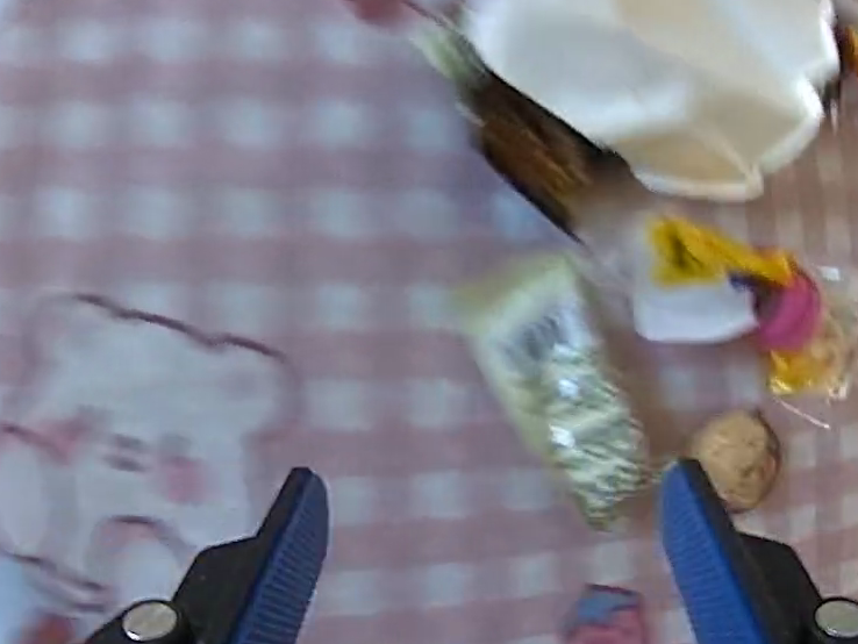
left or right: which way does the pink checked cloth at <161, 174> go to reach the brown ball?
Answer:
right
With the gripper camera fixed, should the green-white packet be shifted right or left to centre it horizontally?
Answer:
left
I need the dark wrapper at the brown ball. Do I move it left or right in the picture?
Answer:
right
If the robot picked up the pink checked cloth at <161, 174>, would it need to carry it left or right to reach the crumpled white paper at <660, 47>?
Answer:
right
